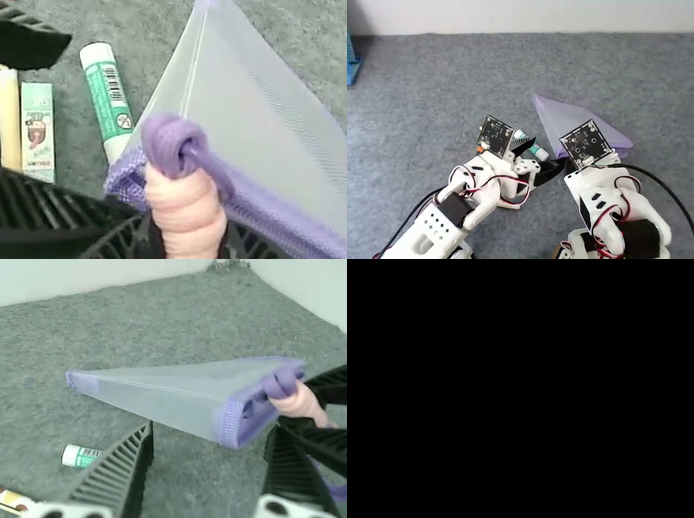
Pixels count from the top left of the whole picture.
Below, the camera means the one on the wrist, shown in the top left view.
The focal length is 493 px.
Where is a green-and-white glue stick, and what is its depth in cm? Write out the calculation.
Position in the image: (107, 95)
Edges: (93, 106), (126, 97)
Apparent size = sqrt((126 - 93)^2 + (106 - 97)^2) = 34 px
Real size ≈ 2.0 cm
Depth = focal length * real size / apparent size = 493 * 2.0 / 34 = 29.0 cm
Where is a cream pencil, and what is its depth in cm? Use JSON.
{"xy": [7, 117], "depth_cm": 27.4}
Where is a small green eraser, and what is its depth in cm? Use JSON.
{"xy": [37, 130], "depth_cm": 27.2}
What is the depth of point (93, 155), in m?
0.290
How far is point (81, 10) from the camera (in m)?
0.320
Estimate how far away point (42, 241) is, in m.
0.103
